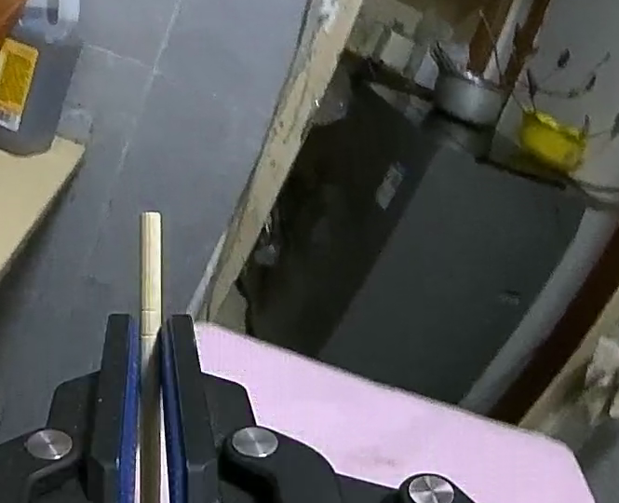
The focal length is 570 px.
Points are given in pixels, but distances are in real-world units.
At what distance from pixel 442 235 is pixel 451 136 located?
216 mm

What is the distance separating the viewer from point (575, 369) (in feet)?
3.247

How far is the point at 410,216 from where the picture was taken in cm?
116.4

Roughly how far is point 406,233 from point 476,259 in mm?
200

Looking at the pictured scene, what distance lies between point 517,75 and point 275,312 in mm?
1102

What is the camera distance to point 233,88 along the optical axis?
2.126ft

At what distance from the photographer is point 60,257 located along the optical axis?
0.717 meters

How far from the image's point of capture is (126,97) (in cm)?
63.1

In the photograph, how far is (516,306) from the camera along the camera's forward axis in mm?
1370

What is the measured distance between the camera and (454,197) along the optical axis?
1163 millimetres

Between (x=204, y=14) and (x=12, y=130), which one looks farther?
(x=204, y=14)

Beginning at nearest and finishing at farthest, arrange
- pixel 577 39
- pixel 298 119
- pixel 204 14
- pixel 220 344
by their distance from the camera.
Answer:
pixel 220 344, pixel 204 14, pixel 298 119, pixel 577 39

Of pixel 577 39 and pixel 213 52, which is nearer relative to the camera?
pixel 213 52

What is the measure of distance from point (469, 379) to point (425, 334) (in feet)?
0.807

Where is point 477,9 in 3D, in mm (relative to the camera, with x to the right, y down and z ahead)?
(648, -825, 1886)

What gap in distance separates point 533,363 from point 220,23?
2.953ft

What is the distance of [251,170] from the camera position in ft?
2.306

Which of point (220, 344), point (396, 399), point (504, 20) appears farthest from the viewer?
point (504, 20)

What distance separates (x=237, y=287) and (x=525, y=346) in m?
0.989

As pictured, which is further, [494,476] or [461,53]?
[461,53]

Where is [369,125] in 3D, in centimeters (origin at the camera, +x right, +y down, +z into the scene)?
(15.6, -30.7, 141.4)

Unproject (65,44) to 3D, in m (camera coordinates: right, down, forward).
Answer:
(-0.243, -0.212, 0.519)

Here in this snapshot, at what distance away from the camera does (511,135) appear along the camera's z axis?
4.838 feet
